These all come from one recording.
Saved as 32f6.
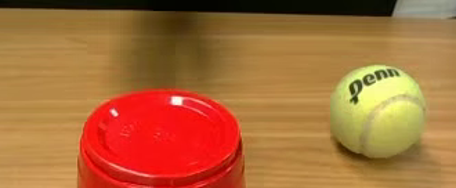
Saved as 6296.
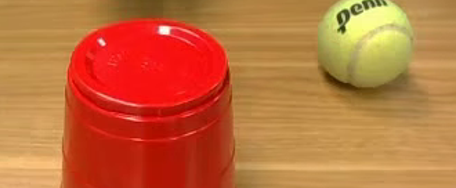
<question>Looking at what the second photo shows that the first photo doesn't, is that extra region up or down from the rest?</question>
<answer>down</answer>
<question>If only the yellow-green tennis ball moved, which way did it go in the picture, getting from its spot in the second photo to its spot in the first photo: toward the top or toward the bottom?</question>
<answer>toward the bottom</answer>
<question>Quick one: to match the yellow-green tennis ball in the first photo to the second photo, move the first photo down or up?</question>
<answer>up</answer>
